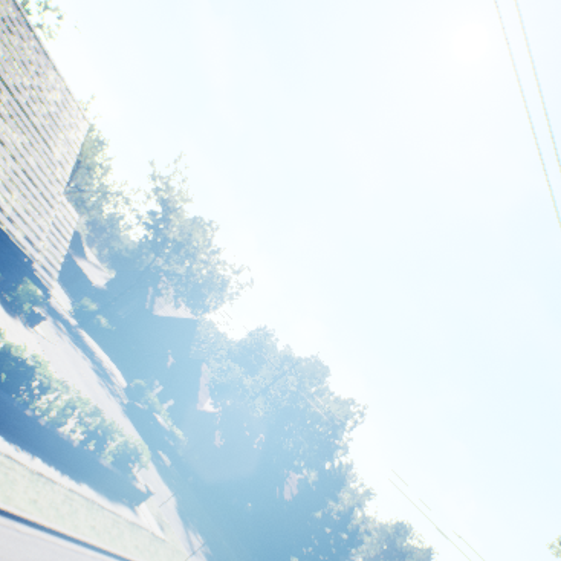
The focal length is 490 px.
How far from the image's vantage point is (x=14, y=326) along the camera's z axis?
77.2 ft

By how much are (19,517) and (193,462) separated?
27863 millimetres

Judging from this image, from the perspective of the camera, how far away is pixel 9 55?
15.1 meters

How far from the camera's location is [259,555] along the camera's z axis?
3085cm

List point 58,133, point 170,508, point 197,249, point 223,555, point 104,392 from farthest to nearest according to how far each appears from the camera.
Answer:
point 197,249 > point 104,392 > point 223,555 > point 170,508 > point 58,133

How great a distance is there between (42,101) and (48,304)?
27334 millimetres

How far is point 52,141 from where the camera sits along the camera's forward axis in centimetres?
1636

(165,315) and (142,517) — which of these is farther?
(165,315)

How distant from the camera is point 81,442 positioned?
51.8ft

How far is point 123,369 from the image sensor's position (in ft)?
187

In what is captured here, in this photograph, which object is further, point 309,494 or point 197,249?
point 197,249

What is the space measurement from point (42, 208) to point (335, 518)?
3690 cm

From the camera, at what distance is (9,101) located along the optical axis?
14695 millimetres

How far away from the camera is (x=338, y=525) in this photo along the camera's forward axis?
41.1m

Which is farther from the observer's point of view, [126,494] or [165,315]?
[165,315]

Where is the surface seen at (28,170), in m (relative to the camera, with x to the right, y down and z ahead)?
(-7.38, -3.05, 14.87)

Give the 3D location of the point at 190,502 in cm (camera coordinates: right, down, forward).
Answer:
(-600, 1480, 3045)

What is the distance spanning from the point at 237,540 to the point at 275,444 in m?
7.45

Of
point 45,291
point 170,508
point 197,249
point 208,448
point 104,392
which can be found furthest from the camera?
point 197,249

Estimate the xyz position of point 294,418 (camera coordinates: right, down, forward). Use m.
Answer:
(1.03, 10.80, 36.41)

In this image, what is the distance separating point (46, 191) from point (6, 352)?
5376mm

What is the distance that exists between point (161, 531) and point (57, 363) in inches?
452

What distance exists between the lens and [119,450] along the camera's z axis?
17289 millimetres
